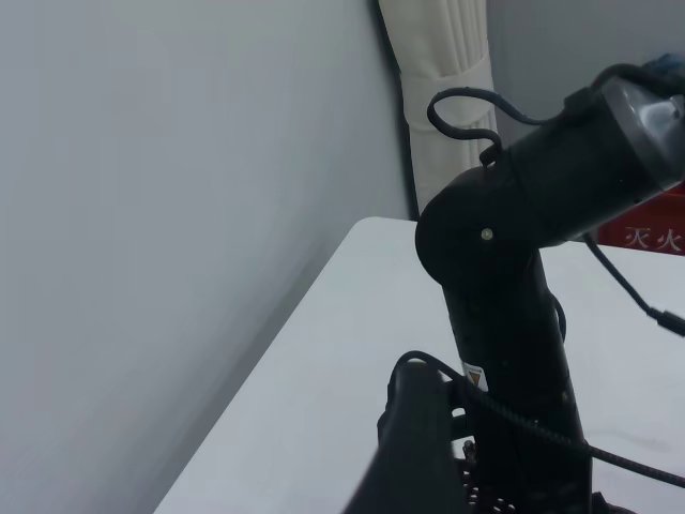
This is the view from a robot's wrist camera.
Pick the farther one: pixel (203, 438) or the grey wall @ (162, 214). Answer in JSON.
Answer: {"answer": "pixel (203, 438)"}
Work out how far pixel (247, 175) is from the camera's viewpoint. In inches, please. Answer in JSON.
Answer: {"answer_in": 31.9}
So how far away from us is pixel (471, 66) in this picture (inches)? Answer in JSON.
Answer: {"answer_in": 43.0}
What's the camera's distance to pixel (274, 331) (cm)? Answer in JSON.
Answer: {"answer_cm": 93.1}
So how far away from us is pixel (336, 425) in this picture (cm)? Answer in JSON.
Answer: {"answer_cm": 70.8}
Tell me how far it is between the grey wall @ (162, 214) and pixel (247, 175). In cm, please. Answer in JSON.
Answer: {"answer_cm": 15.6}
